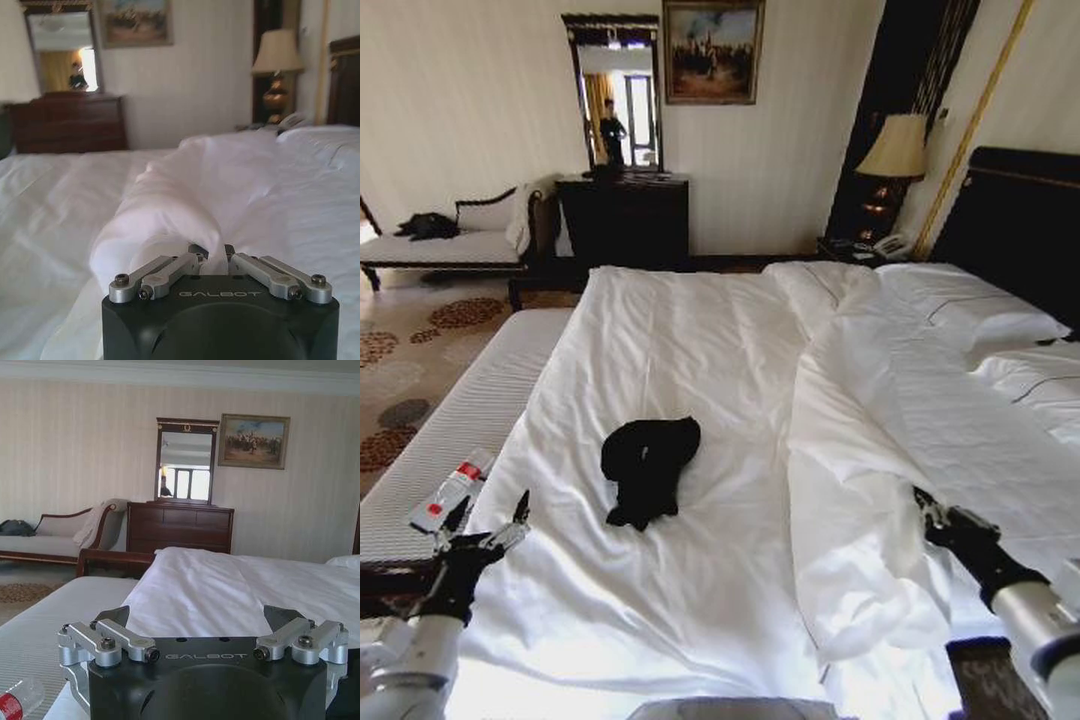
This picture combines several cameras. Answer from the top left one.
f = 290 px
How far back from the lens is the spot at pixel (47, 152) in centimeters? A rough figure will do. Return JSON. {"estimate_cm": 315}
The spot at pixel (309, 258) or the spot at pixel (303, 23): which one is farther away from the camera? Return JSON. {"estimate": "spot at pixel (303, 23)"}
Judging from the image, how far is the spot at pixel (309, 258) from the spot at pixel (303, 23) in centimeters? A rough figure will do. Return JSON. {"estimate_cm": 226}
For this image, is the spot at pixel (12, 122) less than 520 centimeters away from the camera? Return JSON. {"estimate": true}
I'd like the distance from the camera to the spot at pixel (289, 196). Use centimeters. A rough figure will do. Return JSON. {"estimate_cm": 106}
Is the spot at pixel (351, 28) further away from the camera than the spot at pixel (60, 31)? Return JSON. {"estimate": false}
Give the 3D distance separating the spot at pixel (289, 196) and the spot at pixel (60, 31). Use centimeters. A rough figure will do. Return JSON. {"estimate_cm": 318}
